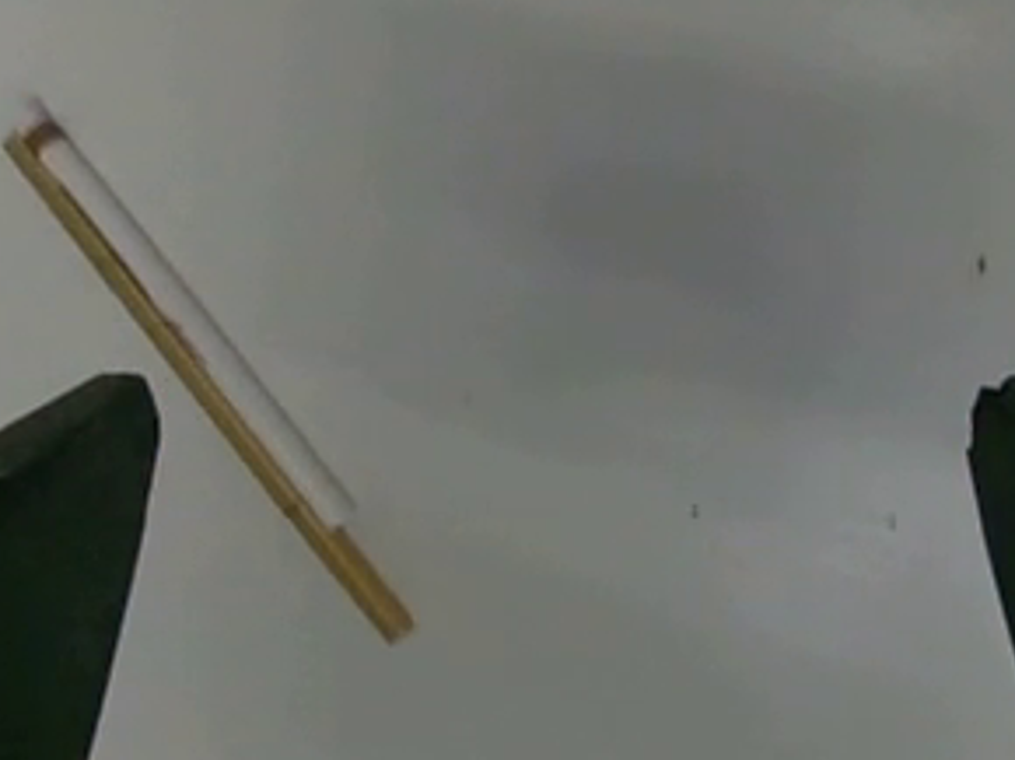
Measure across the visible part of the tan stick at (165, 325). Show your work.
True span ≈ 15.1 cm
Endpoints: (24, 134), (397, 638)
Span in pixels = √((397 - 24)² + (638 - 134)²) = 627 px
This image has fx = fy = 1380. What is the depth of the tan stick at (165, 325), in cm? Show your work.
Depth = focal length × true span / span in pixels = 1380 × 15.1 / 627 = 33.2 cm
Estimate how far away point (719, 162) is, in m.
0.29
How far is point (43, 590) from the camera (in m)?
0.12
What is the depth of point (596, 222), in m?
0.30
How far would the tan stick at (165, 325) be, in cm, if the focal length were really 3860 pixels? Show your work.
Depth = focal length × true span / span in pixels = 3860 × 15.1 / 627 = 93.0 cm
